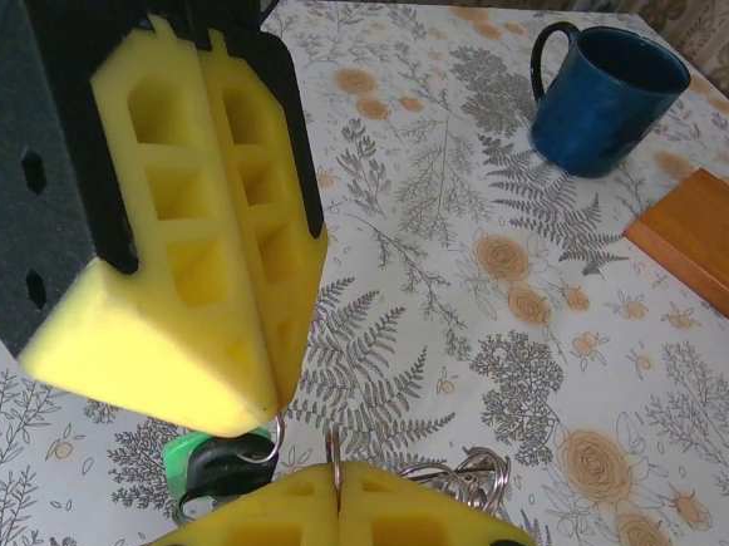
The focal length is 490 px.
If this image were spun half a turn, would the gripper appear right of the blue mug? Yes.
If the image is cropped to the columns between its right edge and the blue mug's center, is the green-headed key at (192, 456)'s center inside the crop? No.
If someone said the green-headed key at (192, 456) is nearer the camera than the blue mug, would they be wrong or right? Right.
Looking at a transparency of this image from its reverse side, is the green-headed key at (192, 456) to the right or left? Right.
